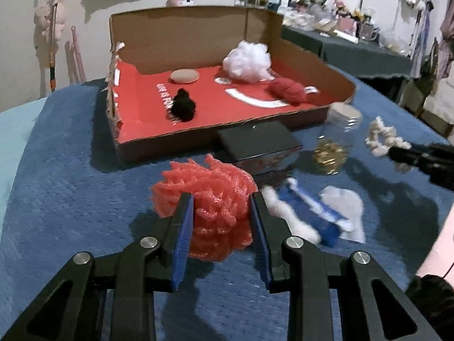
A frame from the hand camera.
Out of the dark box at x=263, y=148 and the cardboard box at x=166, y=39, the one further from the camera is the cardboard box.
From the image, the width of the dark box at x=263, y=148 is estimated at 0.047 m.
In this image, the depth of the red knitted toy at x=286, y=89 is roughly 0.366 m.
